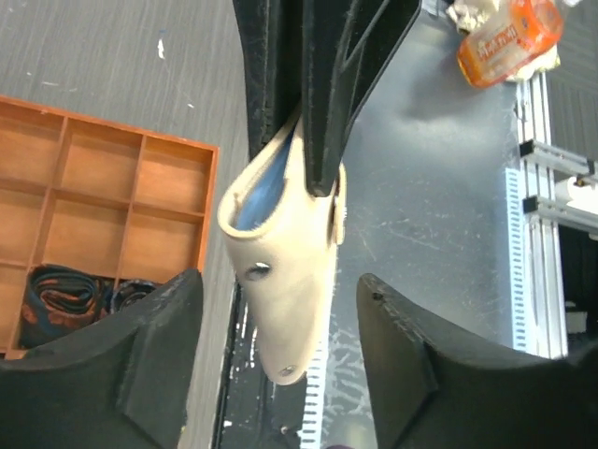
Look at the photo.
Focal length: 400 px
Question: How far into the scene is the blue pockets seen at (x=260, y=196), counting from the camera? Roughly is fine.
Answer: About 0.11 m

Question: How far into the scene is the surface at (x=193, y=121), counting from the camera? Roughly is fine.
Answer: About 0.54 m

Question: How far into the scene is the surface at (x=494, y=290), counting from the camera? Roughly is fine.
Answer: About 0.68 m

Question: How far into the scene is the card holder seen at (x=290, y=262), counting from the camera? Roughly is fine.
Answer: About 0.12 m

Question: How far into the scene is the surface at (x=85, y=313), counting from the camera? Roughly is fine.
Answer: About 0.38 m

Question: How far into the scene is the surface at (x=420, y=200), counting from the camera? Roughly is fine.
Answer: About 0.66 m

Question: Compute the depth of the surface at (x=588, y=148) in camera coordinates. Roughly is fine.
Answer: About 2.29 m

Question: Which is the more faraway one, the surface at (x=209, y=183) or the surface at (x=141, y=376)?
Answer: The surface at (x=209, y=183)

